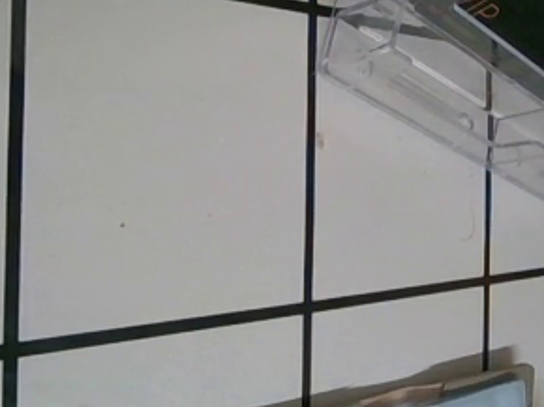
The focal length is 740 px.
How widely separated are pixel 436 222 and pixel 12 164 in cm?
16.8

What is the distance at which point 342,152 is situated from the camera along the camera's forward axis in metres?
0.258

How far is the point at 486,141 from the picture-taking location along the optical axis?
0.998 feet

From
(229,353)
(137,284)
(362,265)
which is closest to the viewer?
(137,284)

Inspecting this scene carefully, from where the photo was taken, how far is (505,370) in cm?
31.3

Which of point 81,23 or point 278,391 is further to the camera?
point 278,391

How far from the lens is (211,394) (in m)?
0.229

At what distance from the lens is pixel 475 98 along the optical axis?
302 mm

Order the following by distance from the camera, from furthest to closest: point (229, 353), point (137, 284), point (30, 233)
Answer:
point (229, 353), point (137, 284), point (30, 233)

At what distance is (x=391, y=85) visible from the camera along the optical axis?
0.889 ft

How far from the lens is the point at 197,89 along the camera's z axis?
0.720 ft

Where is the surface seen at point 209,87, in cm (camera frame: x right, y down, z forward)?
(-1.9, -3.5, 22.2)

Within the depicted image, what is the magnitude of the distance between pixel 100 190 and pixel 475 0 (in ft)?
0.435

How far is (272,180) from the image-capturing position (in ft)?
0.786

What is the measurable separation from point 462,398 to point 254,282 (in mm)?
105

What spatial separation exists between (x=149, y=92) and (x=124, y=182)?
1.04 inches

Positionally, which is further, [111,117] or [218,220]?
[218,220]

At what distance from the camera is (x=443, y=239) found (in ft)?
0.967

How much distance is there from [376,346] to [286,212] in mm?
66

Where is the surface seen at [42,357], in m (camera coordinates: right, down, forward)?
(-0.059, 0.039, 0.195)

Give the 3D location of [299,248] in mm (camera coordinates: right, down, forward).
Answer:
(9, 15, 248)

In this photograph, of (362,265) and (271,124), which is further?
(362,265)

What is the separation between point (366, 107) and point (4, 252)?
0.136m
